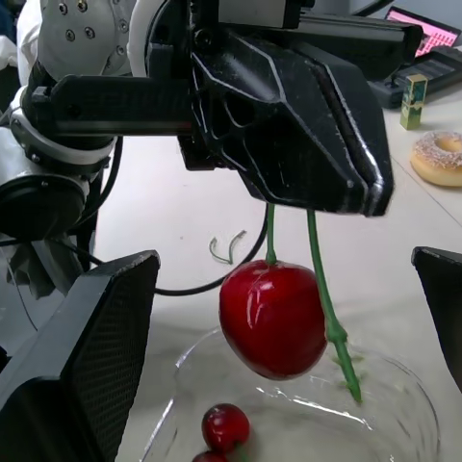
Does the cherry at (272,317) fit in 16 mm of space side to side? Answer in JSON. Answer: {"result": false}
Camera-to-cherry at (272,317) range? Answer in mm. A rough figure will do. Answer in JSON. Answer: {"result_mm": 89}
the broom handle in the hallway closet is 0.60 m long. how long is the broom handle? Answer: 0.60 m
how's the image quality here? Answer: a bit soft and grainy, but clear enough
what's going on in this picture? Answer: a black robot gripper is holding a shiny red cherry by its green stem over a clear bowl with more cherries in it, on a white table.
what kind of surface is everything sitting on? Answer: a white tabletop
